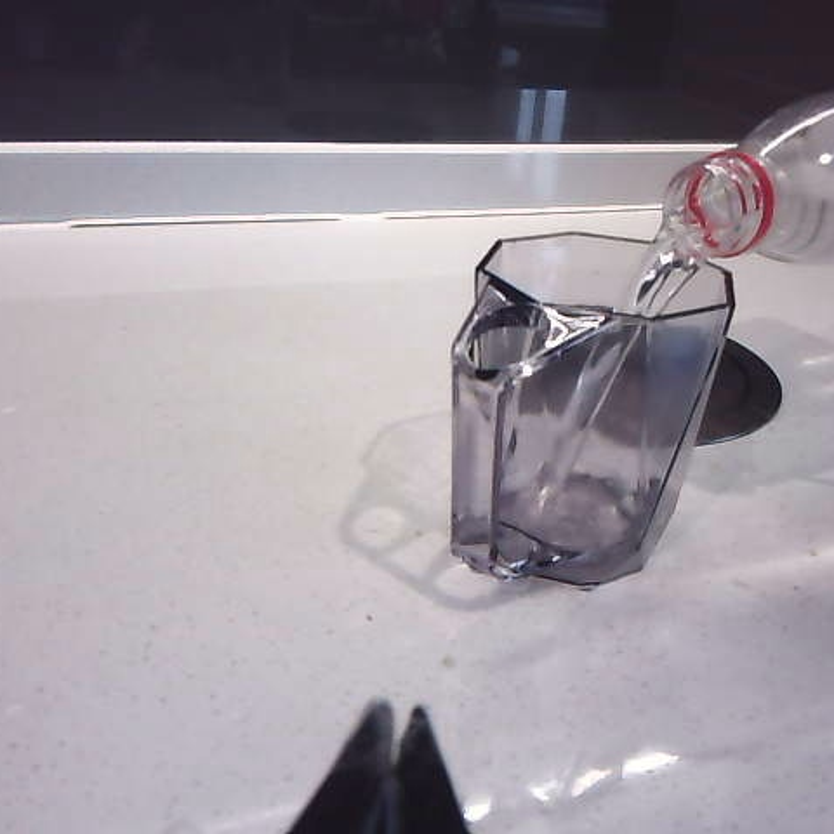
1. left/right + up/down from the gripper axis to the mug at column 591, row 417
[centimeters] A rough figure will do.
Right: 4 cm and down: 3 cm
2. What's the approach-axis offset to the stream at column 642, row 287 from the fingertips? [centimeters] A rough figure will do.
19 cm
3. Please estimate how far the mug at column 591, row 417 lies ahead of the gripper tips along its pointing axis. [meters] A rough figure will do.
0.14 m
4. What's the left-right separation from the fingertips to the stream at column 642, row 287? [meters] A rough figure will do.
Right: 0.06 m
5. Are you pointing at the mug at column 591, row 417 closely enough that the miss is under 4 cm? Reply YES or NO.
NO
